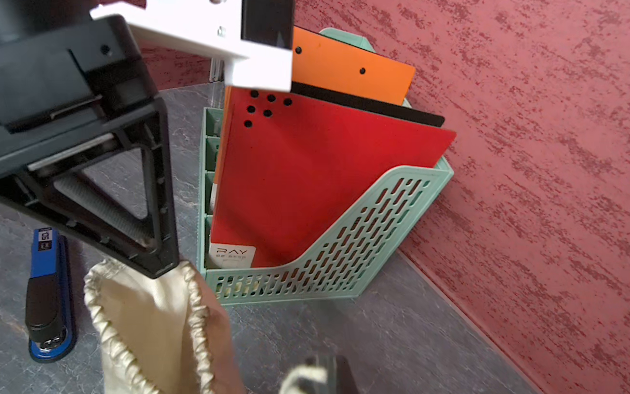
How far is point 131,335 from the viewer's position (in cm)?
15.9

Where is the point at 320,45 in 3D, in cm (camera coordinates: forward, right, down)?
(39.7, 0.7, -17.5)

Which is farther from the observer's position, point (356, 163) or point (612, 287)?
point (612, 287)

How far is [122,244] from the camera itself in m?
0.149

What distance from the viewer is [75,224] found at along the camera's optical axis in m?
0.136

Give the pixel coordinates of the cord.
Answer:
(290, 388)

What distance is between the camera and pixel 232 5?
15.4cm

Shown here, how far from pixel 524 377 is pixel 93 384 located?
0.636 m

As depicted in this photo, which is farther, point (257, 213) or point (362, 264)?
point (362, 264)

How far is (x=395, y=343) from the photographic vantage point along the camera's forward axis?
51.5cm

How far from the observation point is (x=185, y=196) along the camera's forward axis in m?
0.567

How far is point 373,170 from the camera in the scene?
0.356 metres

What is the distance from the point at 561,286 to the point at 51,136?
61.8 cm

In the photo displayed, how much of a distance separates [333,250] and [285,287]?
9.9 cm

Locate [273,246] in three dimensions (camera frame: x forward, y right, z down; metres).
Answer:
(0.432, -0.055, 0.061)

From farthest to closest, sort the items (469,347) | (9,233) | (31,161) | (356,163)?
(469,347), (9,233), (356,163), (31,161)

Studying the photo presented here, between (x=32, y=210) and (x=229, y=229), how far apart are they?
0.919 feet

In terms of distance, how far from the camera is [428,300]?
23.23 inches
